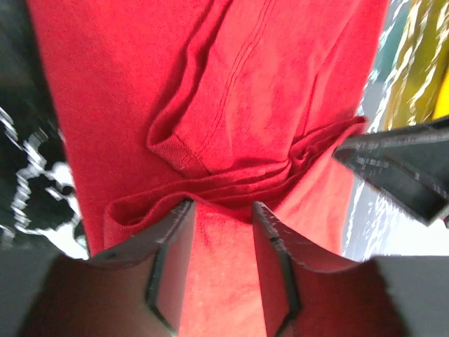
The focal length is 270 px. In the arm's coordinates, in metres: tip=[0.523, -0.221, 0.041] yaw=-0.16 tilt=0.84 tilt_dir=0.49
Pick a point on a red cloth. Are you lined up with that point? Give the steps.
Red cloth: at (220, 103)
Spot straight below the gripper: (219, 204)
Gap right in the image ≈ 0.004 m
Gap up in the image ≈ 0.054 m
Image right, in the arm's axes = (cos(yaw), sin(yaw)) = (cos(-0.16), sin(-0.16)) = (0.987, -0.159)
Image up, in the arm's axes = (-sin(yaw), cos(yaw)) = (0.159, 0.987)
Move = gap right × image right + gap up × image up = 0.004 × (0.987, -0.159) + 0.054 × (0.159, 0.987) = (0.013, 0.053) m
New position = tip + move = (0.523, -0.221) + (0.013, 0.053) = (0.536, -0.168) m
Distance to move = √(0.013² + 0.053²) = 0.055 m
Lined up (within 0.02 m)? 0.055 ≥ 0.02, so no
